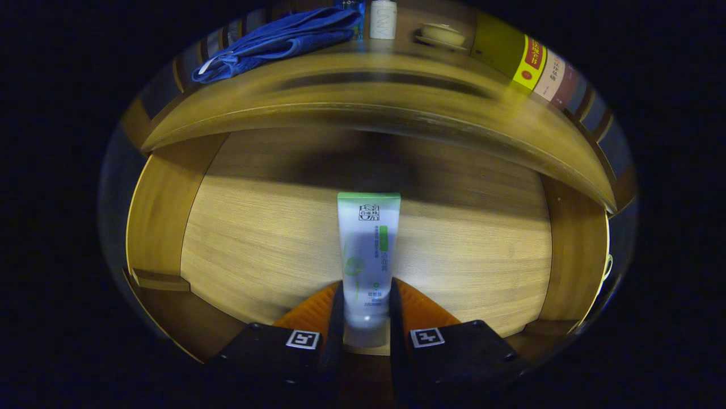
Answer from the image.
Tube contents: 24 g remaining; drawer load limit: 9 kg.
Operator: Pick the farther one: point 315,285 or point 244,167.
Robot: point 244,167
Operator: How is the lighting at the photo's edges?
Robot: Very dark, almost black
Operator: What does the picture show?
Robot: A wide-angle view of a gripper with orange fingers around a white and green tube in an open wooden drawer, with a blue cloth and other items on the surface above.
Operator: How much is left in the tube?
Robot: 24 g
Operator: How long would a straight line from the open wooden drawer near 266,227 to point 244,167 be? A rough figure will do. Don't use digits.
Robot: eighty-four millimetres
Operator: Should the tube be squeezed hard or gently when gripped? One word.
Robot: Gently
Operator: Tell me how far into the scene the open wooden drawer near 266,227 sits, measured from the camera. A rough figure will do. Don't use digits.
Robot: one hundred forty-three millimetres
